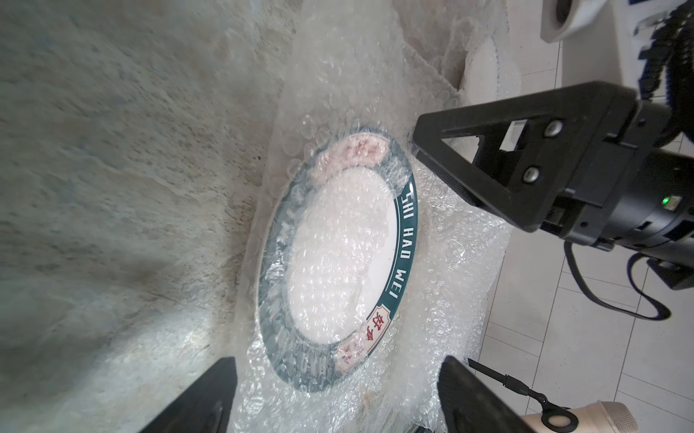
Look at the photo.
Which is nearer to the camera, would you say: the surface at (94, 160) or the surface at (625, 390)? the surface at (94, 160)
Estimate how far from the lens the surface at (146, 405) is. 101 mm
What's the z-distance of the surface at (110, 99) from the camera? 77 mm
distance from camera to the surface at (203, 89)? 96 mm
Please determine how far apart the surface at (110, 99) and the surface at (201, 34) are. 39 mm
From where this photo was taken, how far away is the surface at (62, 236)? 75 mm
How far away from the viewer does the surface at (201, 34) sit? 92 mm
